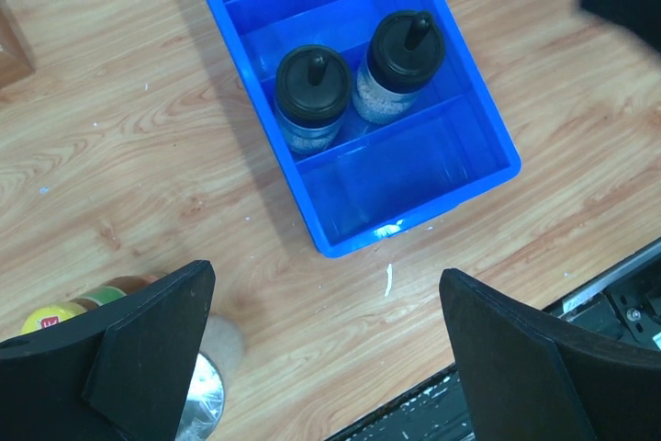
how much to nudge the hand left or right for the yellow cap located at 39,317
Report lengths in cm.
15.1 cm to the left
